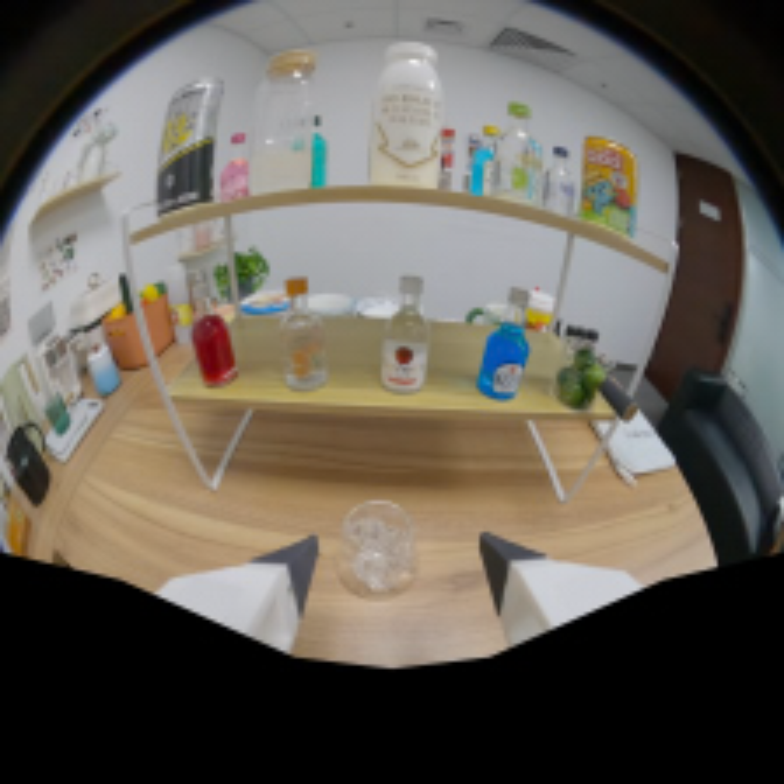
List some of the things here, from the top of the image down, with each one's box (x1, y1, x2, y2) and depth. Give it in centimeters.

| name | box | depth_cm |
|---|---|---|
| clear liquor bottle | [542, 147, 574, 217] | 23.6 |
| two-tier wooden shelf | [122, 186, 672, 500] | 34.6 |
| green potted plant | [214, 245, 270, 301] | 122.8 |
| clear liquor bottle | [280, 276, 329, 392] | 23.4 |
| clear liquor bottle | [382, 276, 430, 392] | 23.6 |
| red liquor bottle | [192, 284, 238, 388] | 23.9 |
| blue liquor bottle | [476, 287, 528, 399] | 24.4 |
| clear glass with ice | [336, 500, 416, 598] | 22.9 |

